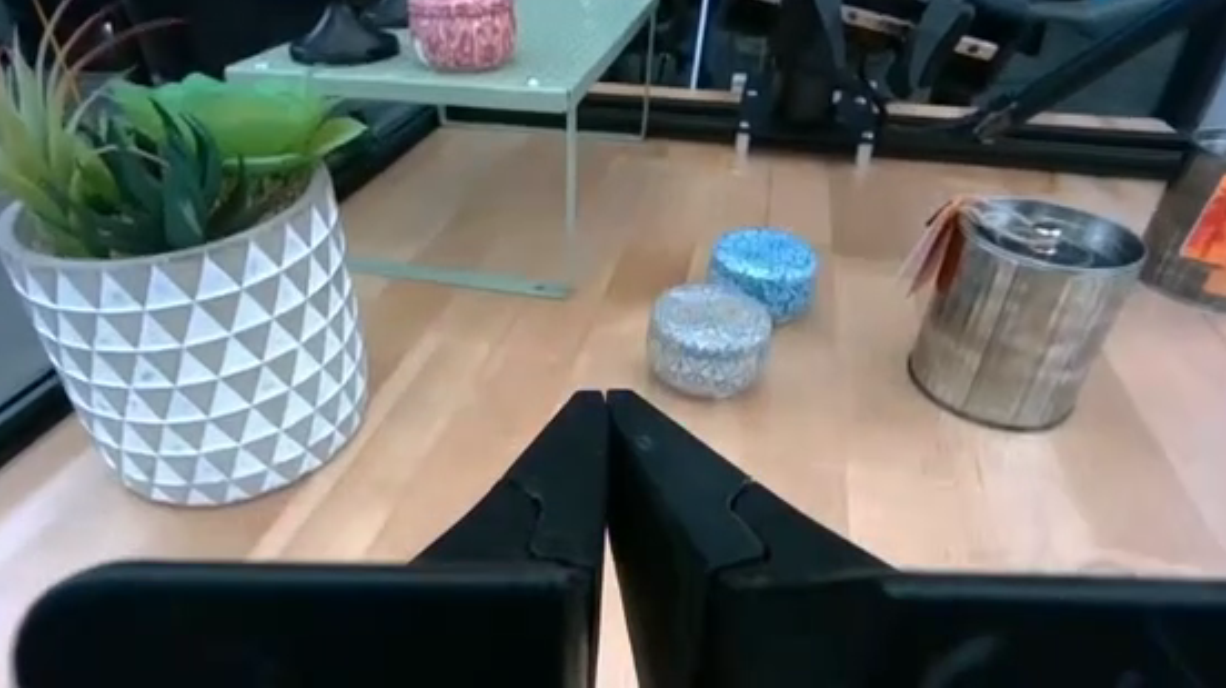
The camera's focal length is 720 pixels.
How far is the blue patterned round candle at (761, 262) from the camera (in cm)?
41.2
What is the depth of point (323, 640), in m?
0.036
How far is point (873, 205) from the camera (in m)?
0.556
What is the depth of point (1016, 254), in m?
0.309
